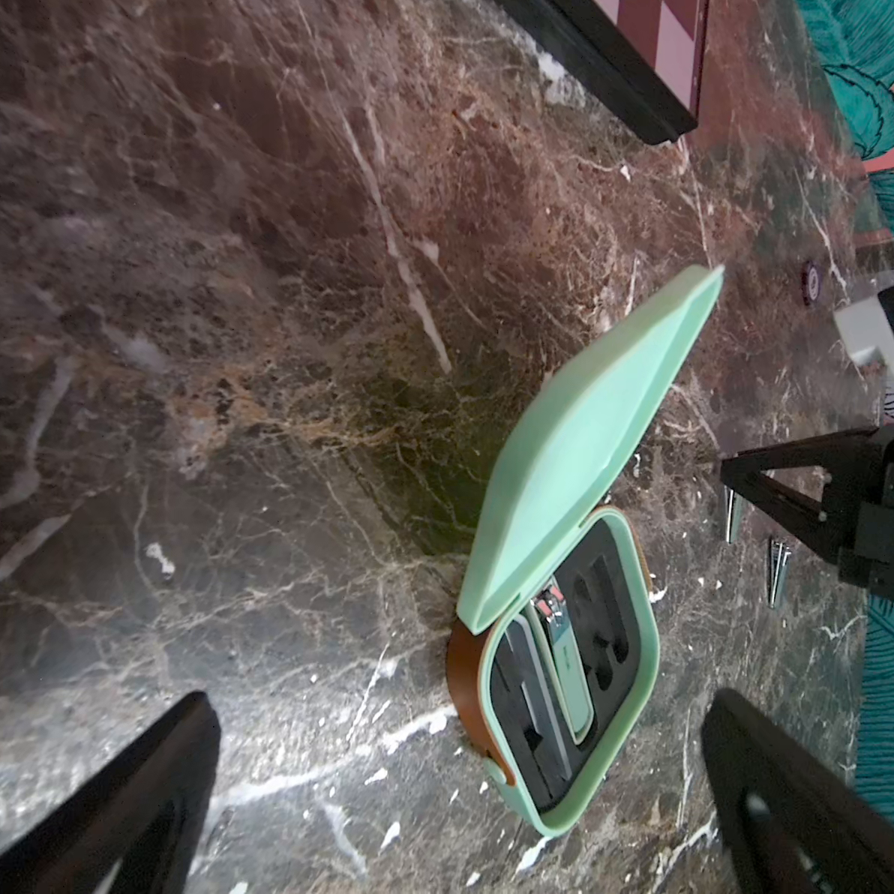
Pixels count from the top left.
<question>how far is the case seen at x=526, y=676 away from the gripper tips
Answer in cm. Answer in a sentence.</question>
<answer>The case sits 11.3 cm from the gripper's fingertips.</answer>
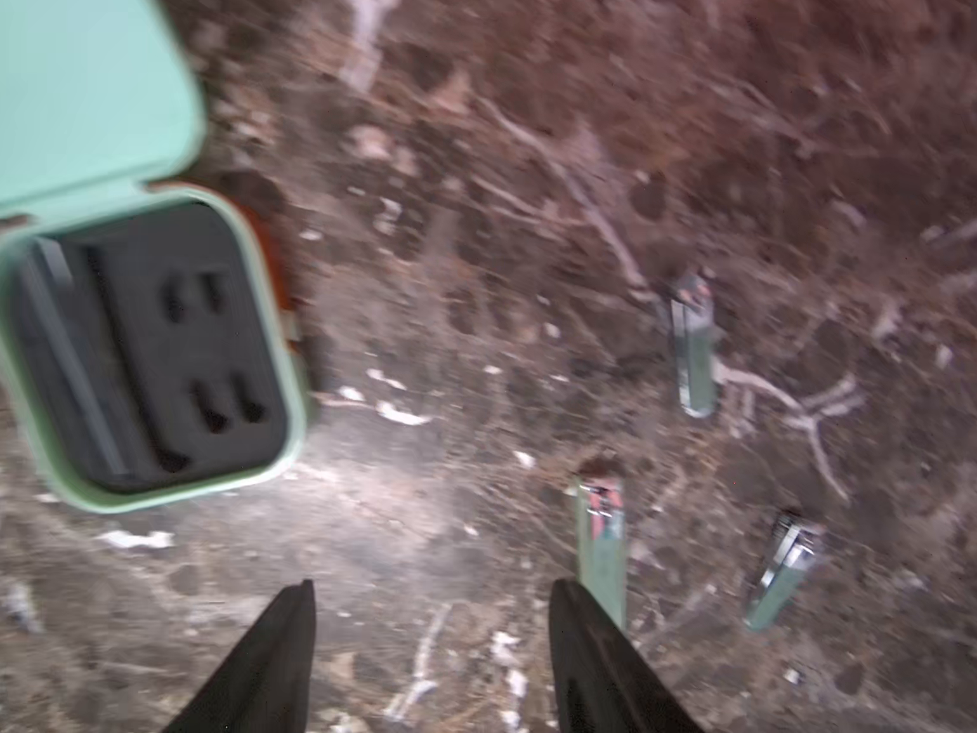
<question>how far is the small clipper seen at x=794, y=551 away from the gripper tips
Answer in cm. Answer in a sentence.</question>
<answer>The small clipper seen at x=794, y=551 sits 20.2 cm from the gripper's fingertips.</answer>
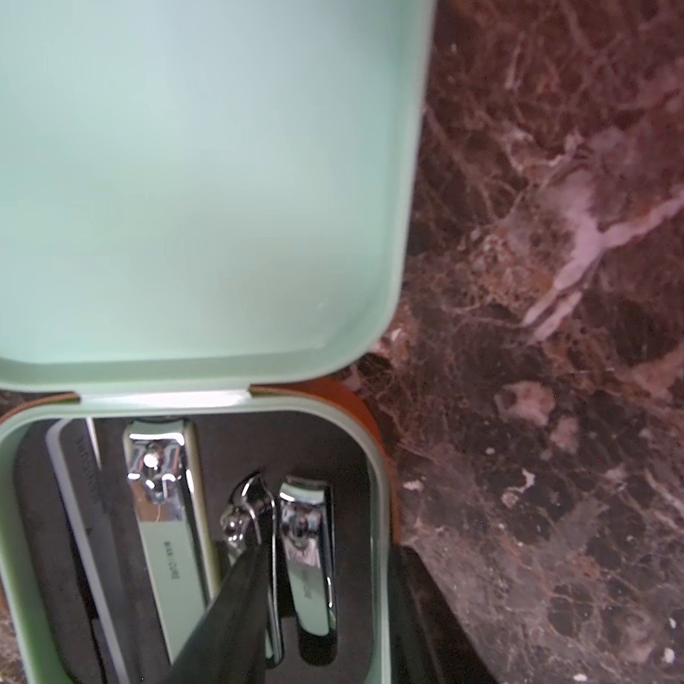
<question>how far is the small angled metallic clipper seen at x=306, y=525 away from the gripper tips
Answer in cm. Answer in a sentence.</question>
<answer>The small angled metallic clipper seen at x=306, y=525 sits 1.1 cm from the gripper's fingertips.</answer>
